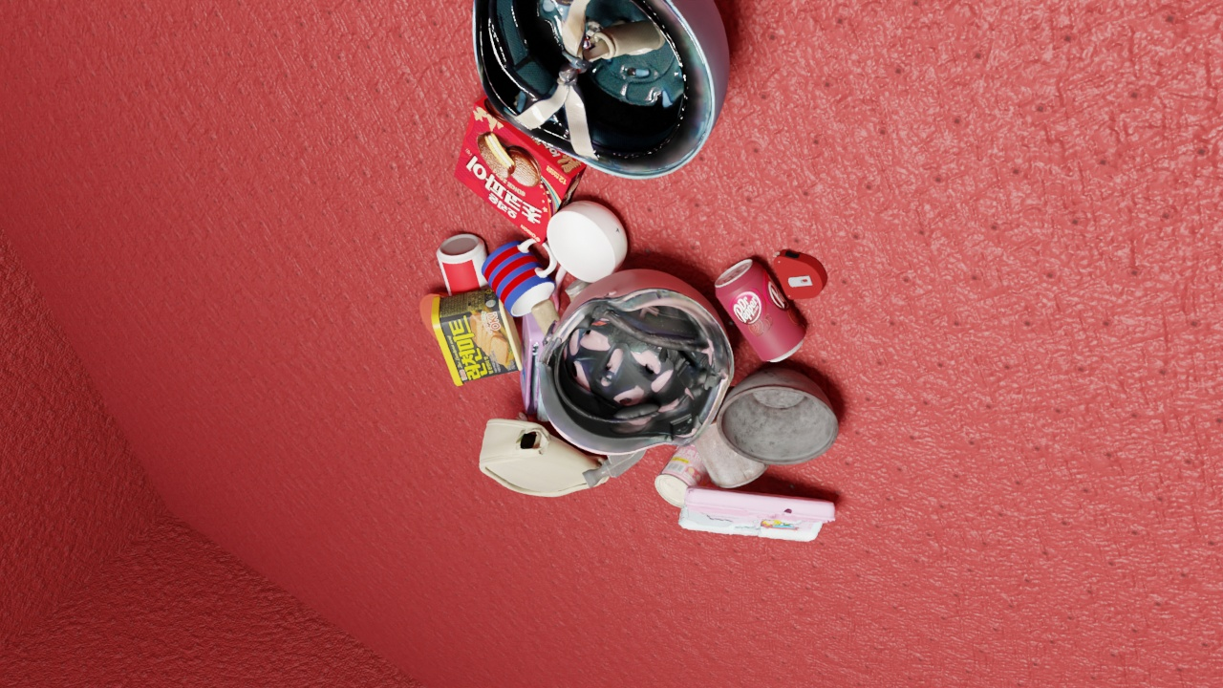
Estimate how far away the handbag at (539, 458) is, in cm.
141.0
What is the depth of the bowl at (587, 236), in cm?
111.1
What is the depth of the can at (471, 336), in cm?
127.2
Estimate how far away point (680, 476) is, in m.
1.25
